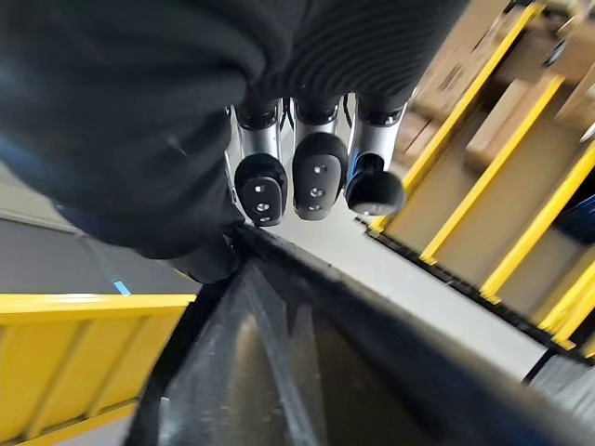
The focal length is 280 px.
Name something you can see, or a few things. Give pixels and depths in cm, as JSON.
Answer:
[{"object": "housing", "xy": [324, 372], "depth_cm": 6.6}]

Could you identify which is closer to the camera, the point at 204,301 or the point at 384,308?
the point at 384,308

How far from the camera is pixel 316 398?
65mm

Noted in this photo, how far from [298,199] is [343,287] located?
63 millimetres

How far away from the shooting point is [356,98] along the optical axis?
106 millimetres

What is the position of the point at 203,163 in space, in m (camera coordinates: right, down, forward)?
(-0.021, -0.017, 0.068)

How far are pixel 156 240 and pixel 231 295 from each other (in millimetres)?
31

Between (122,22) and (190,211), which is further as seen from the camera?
(190,211)

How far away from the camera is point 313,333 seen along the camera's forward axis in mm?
71

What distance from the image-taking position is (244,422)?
0.076m

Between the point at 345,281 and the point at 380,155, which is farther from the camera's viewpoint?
the point at 380,155

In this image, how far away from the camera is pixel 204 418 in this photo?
0.079 metres

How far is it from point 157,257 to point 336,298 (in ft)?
0.175

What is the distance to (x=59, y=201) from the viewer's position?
64 mm

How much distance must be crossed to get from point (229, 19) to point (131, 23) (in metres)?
0.016

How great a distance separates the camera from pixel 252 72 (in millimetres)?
60

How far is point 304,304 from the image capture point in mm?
75

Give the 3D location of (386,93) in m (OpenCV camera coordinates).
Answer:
(0.027, -0.039, 0.078)
